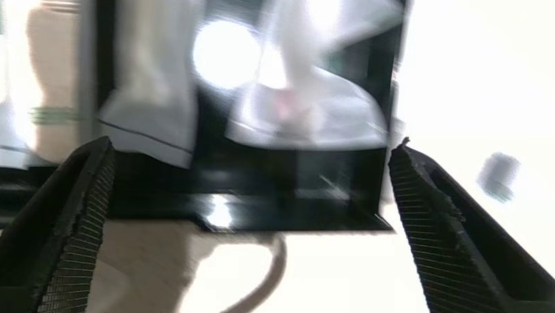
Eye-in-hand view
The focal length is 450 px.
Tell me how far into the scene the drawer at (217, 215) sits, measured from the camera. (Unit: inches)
Close to 8.3 in.

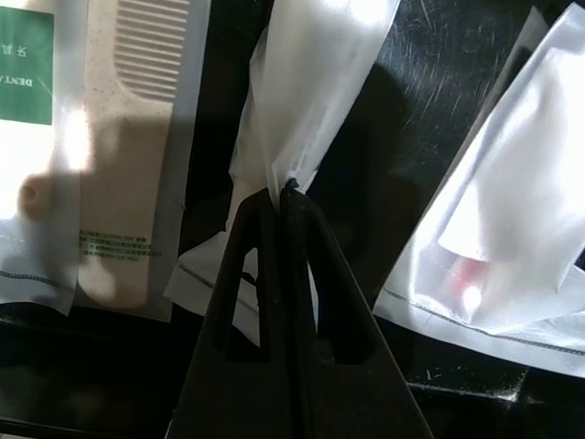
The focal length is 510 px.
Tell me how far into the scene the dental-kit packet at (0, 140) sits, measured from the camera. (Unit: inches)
Close to 5.1 in.

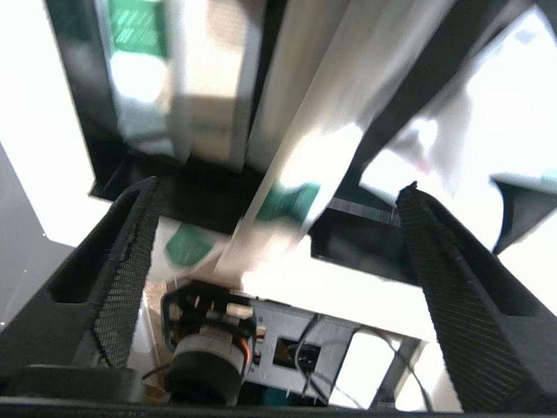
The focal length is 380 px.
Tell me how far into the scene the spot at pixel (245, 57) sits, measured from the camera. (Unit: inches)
Close to 6.5 in.

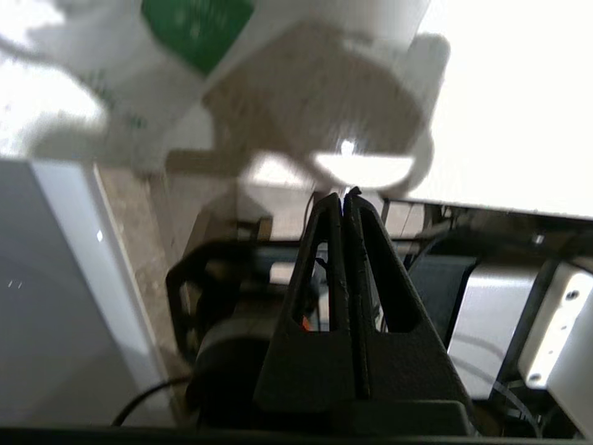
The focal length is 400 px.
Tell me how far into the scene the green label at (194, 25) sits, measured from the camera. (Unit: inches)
Close to 4.9 in.

